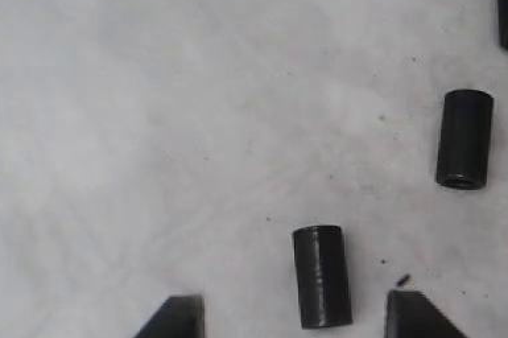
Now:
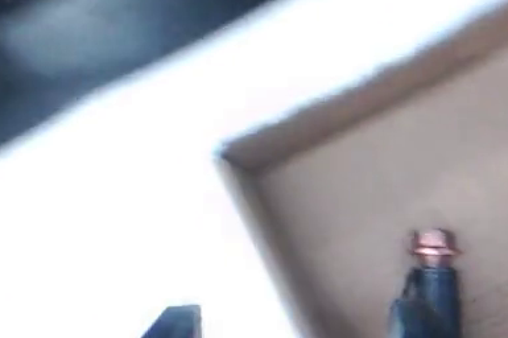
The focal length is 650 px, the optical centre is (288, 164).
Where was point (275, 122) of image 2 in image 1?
out of view
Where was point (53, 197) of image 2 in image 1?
out of view
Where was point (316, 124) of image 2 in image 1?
out of view
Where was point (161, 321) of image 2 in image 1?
on the gripper
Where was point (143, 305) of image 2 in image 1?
out of view
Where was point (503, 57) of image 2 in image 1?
out of view
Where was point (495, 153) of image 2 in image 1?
out of view
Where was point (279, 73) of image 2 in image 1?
out of view
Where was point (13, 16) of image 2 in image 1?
out of view
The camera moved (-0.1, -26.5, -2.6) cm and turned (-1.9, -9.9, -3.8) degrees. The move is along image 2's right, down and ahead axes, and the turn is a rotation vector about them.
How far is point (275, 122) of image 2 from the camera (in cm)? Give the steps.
Same point in image 1: out of view, so can't triangulate
Estimated depth ≈ 34.7 cm
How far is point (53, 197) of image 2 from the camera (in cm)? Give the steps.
Same point in image 1: out of view, so can't triangulate
Estimated depth ≈ 36.1 cm
